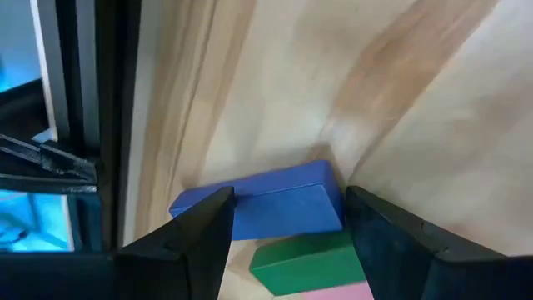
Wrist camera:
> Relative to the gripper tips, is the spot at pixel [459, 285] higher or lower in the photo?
Lower
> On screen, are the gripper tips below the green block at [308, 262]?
No
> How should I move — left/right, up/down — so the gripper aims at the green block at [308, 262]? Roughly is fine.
Right: 0 inches and down: 1 inch
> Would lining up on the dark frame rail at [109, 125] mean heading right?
No
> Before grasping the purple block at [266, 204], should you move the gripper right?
No
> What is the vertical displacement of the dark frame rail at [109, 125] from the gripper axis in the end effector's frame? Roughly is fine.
Up: 1 inch
